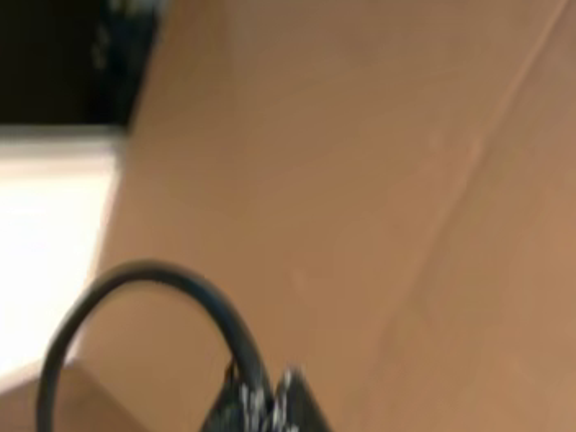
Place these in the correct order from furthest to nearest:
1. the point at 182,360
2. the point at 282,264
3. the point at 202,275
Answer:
the point at 182,360 > the point at 202,275 > the point at 282,264

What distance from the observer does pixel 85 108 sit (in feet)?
5.967

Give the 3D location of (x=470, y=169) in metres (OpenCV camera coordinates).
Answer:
(0.174, -0.045, 0.524)

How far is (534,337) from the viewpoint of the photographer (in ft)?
1.714

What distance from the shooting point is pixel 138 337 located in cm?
77.5

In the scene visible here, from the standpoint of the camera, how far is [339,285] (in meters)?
0.603

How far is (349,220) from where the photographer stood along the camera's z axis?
584mm

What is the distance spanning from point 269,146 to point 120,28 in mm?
1334

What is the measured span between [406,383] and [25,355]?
0.544m

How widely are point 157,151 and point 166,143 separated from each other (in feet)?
0.057

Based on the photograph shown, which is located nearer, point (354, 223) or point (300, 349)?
point (354, 223)

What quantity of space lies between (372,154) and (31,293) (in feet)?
1.613

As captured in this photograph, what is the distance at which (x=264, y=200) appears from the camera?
0.627 metres

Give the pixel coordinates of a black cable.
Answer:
[143, 272]

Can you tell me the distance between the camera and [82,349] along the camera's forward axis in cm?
83.6

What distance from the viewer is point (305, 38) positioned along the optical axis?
1.890 ft

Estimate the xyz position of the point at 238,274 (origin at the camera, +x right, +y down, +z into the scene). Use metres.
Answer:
(-0.064, 0.073, 0.661)

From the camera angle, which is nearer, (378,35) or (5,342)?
(378,35)
